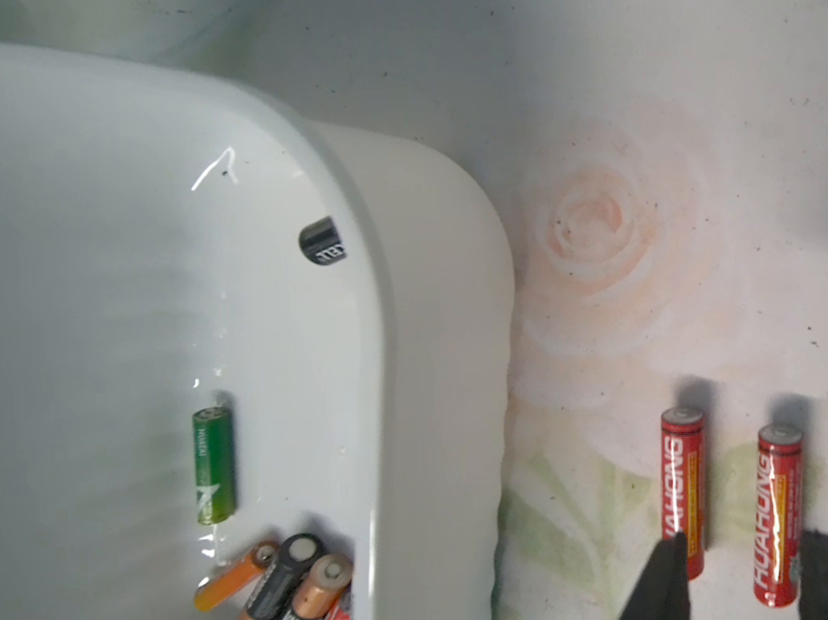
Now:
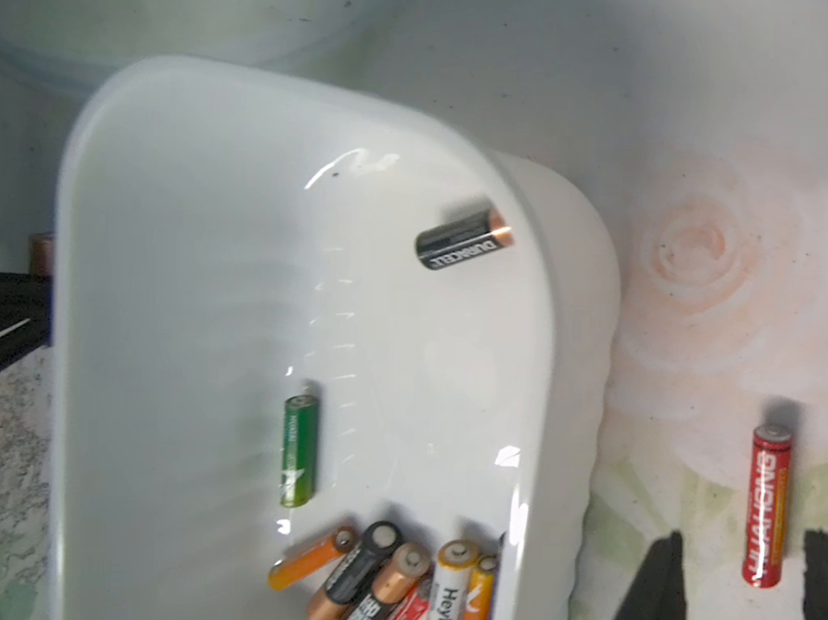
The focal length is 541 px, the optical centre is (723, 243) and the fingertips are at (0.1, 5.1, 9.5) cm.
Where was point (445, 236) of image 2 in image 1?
[326, 228]
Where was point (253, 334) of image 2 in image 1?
[152, 347]
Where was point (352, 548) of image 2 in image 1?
[270, 563]
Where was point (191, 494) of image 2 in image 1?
[98, 518]
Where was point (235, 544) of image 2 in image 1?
[154, 566]
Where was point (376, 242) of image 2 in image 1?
[264, 241]
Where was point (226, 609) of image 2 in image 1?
out of view
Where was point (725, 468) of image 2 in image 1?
[641, 456]
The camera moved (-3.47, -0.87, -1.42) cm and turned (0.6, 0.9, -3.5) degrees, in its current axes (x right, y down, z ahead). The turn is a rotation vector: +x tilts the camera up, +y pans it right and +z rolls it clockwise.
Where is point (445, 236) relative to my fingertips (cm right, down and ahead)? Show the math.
Match in image 1: (326, 228)
Lens distortion: small
Without the rotation = (326, 228) rotated by (-0.6, -0.9, 3.5) degrees = (314, 209)
Disparity in x = 314 - 445 = -131 px
Pixels from centre = 314 - 723 = -409 px
Depth = (focal length × move right - pixels from centre × move ahead) / disparity = (541 × (-3.47) - (-409) × (-1.42)) / (-131) = (-1877.27 - 580.78) / (-131) = -2458.05 / (-131) = 18.8 cm
Right of the camera = (x - centre x) × depth / focal length = (445 - 723) × 18.8 / 541 = -9.7 cm
Down from the camera = (y - centre y) × depth / focal length = (236 - 243) × 18.8 / 541 = -0.2 cm
Offset = (right, down, depth) - fingertips = (-9.7, -0.2, 18.8) - (0.1, 5.1, 9.5) = (-9.8, -5.3, 9.3) cm
Between the fingers? no
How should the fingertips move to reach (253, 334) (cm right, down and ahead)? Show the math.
Match in image 1: (152, 347)
Lens distortion: small
Without the rotation = (152, 347) rotated by (-0.6, -0.9, 3.5) degrees = (127, 319)
Disparity in x = 127 - 253 = -126 px
Pixels from centre = 127 - 723 = -596 px
Depth = (focal length × move right - pixels from centre × move ahead) / disparity = (541 × (-3.47) - (-596) × (-1.42)) / (-126) = (-1877.27 - 846.32) / (-126) = -2723.59 / (-126) = 21.6 cm
Right of the camera ≈ -18.8 cm
Down from the camera ≈ 3.4 cm
Offset = (right, down, depth) - fingertips = (-18.8, 3.4, 21.6) - (0.1, 5.1, 9.5) = (-18.9, -1.7, 12.1) cm
Between the fingers? no
